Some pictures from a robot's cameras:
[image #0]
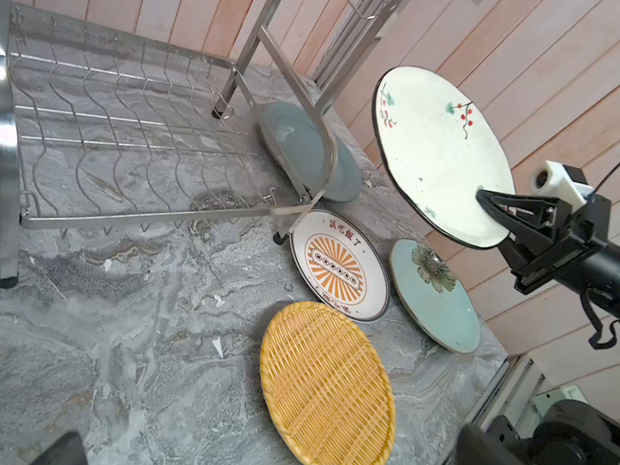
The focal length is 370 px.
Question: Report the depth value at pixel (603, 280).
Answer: 15.2 inches

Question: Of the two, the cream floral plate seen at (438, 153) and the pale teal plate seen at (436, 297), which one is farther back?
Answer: The pale teal plate

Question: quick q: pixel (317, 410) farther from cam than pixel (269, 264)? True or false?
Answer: False

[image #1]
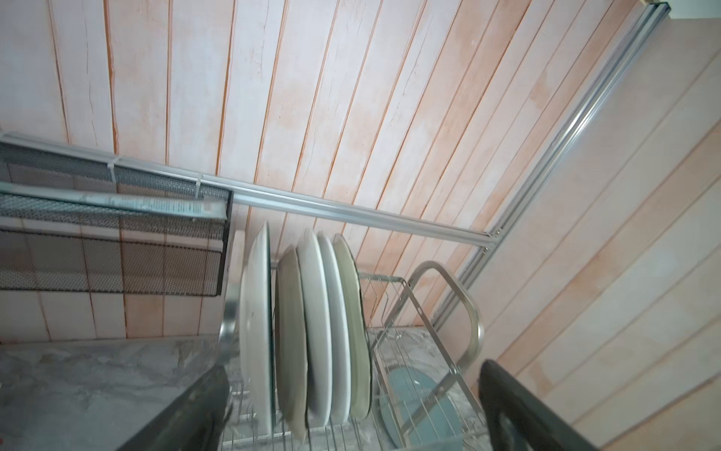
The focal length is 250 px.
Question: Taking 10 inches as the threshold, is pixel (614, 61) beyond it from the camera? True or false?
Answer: True

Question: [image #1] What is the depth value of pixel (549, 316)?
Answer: 25.9 inches

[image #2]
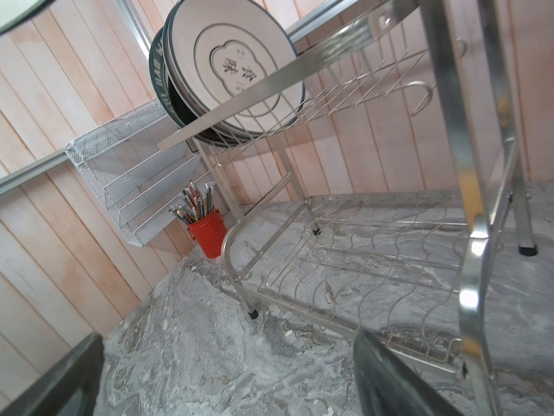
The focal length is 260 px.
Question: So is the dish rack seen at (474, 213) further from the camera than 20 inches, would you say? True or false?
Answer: False

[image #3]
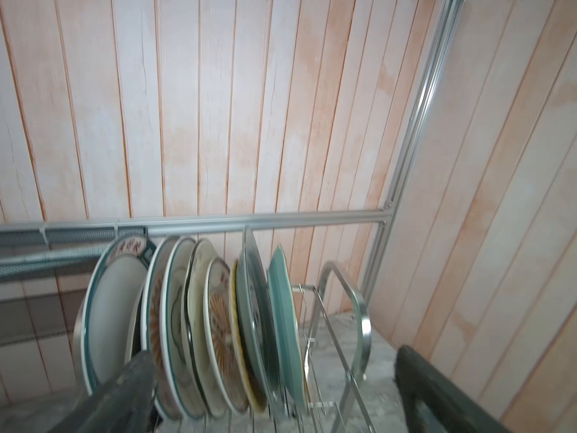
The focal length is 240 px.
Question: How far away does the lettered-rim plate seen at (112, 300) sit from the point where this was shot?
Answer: 9.7 inches

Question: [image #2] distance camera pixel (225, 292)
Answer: 22.1 inches

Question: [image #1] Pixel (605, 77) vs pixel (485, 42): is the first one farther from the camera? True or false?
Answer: True

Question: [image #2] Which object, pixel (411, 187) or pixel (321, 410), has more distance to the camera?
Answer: Pixel (411, 187)

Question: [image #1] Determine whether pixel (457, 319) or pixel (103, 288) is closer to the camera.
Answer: Pixel (103, 288)

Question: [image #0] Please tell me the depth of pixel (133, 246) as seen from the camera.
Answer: 14.5 inches

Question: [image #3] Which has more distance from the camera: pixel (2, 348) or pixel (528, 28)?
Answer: Pixel (528, 28)

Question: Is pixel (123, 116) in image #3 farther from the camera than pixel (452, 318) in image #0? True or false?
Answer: False

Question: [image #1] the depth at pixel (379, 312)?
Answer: 32.6 inches

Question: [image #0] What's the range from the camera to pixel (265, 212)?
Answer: 17.4 inches

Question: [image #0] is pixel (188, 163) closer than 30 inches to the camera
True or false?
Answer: True

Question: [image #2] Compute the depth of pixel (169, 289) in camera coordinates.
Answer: 26.3 inches

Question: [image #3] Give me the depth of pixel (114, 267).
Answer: 10.3 inches

